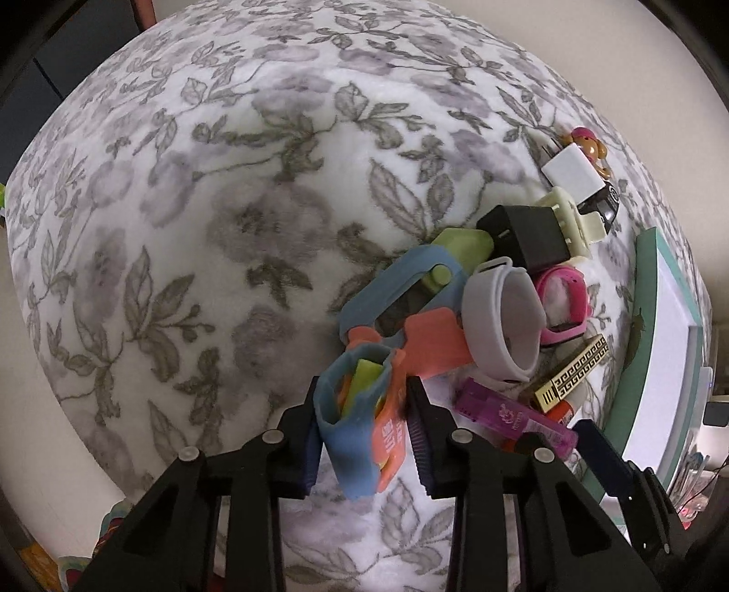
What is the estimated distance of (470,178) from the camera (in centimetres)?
16.5

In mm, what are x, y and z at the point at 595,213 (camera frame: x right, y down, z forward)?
(173, -74, 146)

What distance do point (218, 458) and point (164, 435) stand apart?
0.090 metres

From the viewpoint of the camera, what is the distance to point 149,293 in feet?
0.425

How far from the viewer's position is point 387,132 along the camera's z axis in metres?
0.162

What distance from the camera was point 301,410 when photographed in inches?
3.60

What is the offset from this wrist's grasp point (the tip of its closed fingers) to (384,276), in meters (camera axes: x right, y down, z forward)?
(0.010, -0.052, 0.002)

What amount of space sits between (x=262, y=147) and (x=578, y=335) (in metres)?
0.239

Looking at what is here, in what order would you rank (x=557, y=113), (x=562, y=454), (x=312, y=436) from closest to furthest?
1. (x=312, y=436)
2. (x=562, y=454)
3. (x=557, y=113)

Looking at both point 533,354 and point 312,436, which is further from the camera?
point 533,354

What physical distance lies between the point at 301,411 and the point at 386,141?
0.168 meters

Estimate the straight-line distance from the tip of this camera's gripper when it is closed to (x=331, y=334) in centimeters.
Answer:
3.0

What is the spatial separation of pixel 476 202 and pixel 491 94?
151 millimetres

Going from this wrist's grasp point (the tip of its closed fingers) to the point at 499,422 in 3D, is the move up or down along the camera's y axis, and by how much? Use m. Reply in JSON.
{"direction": "down", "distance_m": 0.024}

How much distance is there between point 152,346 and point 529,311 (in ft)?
0.681

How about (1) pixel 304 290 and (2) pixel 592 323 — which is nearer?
(1) pixel 304 290

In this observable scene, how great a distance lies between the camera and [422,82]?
177 mm

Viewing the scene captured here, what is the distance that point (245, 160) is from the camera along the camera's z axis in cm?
14.7

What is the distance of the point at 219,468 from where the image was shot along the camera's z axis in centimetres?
6.5

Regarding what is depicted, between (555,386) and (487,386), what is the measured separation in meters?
0.044

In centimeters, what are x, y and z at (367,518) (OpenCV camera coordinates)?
(0.2, 11.6, 12.7)

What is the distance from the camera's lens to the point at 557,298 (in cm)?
16.1

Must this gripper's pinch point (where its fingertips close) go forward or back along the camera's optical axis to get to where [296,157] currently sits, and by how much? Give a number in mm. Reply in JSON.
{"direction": "forward", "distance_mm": 21}

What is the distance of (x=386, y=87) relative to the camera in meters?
0.170

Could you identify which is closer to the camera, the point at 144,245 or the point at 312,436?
the point at 312,436

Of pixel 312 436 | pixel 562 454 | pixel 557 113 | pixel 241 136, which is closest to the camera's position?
pixel 312 436

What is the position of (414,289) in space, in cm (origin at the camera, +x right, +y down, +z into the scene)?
(2.7, -1.3, 14.8)
